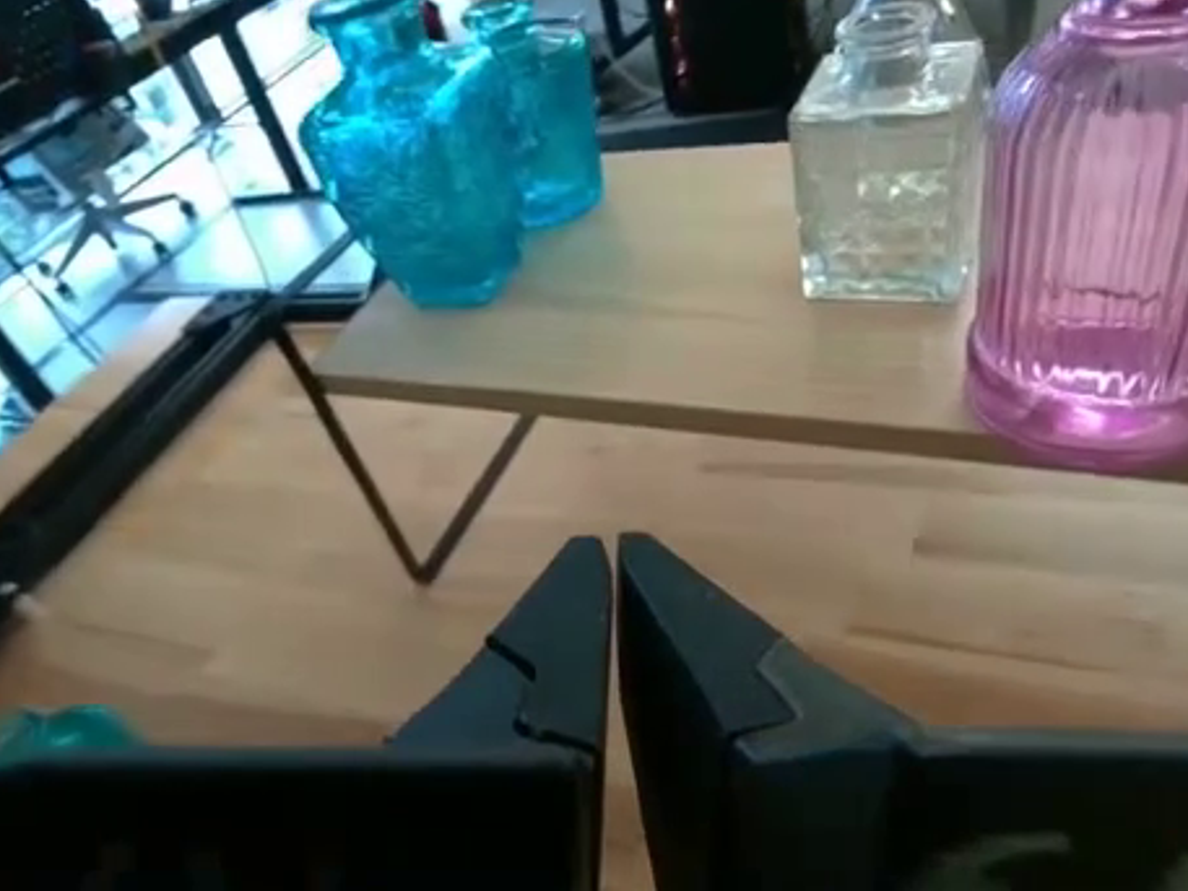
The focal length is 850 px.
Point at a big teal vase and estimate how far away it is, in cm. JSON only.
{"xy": [404, 136], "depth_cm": 31.2}
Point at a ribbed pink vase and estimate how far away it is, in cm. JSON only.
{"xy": [1155, 107], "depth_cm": 17.8}
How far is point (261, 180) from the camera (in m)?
3.53
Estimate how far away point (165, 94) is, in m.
3.41
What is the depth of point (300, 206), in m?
3.31
